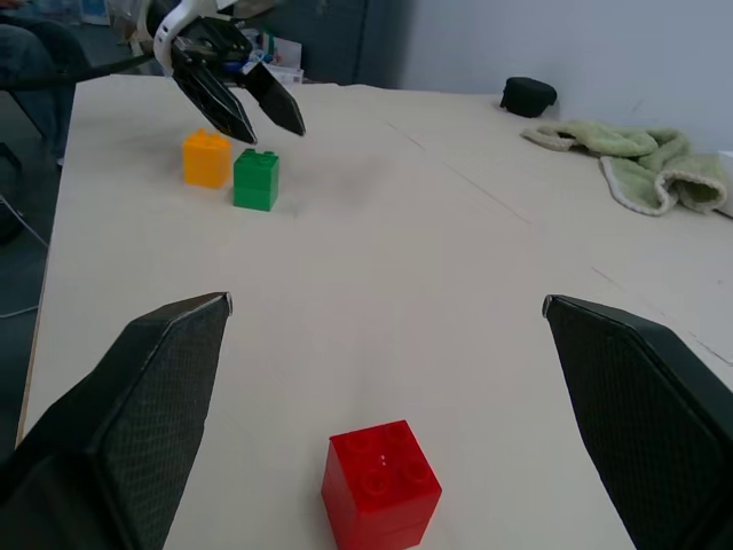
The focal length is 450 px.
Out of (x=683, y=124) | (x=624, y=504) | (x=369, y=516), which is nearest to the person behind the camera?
(x=624, y=504)

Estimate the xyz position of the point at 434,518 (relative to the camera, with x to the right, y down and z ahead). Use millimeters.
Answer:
(28, 97, 177)

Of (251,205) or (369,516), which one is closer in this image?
(369,516)

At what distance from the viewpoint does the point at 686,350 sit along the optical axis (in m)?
0.067

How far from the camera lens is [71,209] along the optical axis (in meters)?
0.324

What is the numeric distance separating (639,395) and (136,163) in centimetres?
42.7

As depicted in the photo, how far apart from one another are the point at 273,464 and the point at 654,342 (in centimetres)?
15.8

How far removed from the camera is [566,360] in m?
0.092

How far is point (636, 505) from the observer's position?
0.068 metres

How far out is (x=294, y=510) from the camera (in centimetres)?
17.1

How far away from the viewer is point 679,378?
0.062 m

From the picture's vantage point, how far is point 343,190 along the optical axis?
0.418 meters

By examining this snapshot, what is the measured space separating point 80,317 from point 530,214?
0.387 meters

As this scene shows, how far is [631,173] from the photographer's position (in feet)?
1.928

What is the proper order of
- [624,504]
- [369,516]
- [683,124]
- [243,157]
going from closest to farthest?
[624,504]
[369,516]
[243,157]
[683,124]

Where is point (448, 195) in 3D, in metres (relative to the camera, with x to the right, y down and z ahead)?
(0.084, -0.076, 0.452)

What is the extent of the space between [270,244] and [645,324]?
0.280 meters

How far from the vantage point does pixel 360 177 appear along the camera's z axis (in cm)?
45.0

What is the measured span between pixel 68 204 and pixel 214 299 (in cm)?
31.0

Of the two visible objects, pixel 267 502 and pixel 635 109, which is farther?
pixel 635 109

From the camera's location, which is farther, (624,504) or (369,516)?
(369,516)

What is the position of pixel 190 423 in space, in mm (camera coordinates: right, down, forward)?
(-30, 26, 78)

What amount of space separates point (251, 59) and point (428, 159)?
9.06 inches
